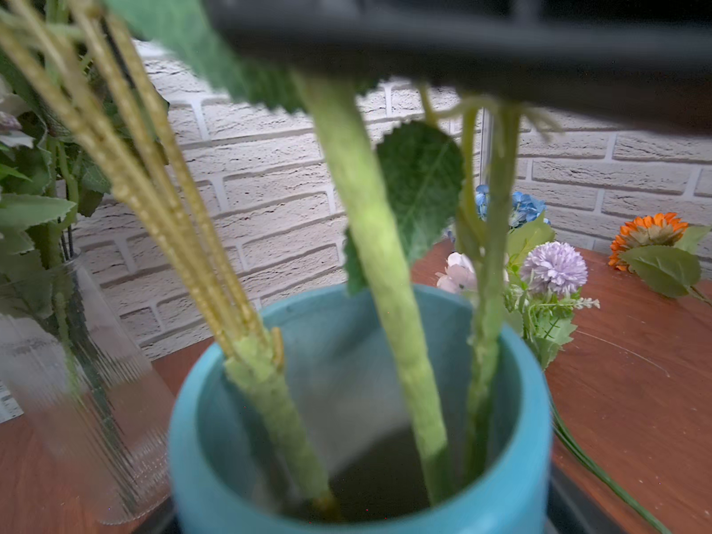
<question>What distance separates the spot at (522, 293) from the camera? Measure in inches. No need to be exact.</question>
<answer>13in</answer>
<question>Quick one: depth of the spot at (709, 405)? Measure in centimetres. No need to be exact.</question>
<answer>26cm</answer>
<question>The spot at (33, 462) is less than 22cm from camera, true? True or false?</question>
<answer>false</answer>
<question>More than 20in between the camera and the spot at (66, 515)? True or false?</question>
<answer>false</answer>
